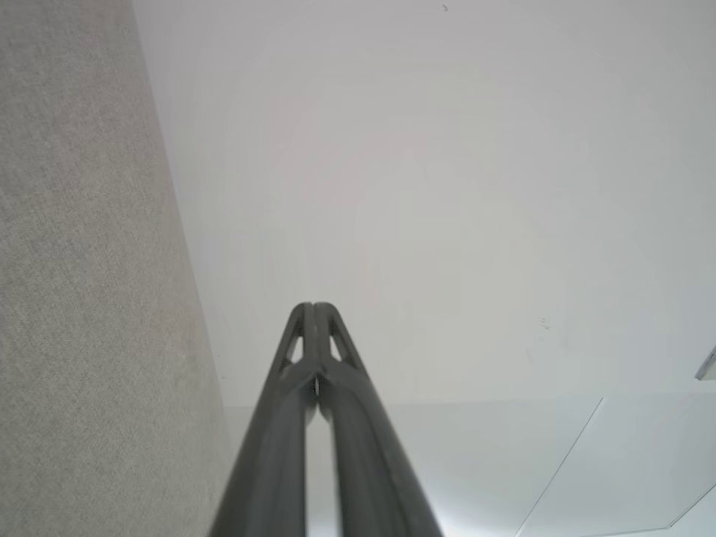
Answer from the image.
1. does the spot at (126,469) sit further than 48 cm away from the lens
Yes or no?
no
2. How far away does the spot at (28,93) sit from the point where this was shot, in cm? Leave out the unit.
16.1
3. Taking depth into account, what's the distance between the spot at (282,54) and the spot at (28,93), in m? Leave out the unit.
0.348
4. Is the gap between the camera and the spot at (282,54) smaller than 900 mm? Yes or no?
yes
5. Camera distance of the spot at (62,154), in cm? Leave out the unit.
18.4
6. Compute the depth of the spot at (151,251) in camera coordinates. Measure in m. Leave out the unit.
0.277
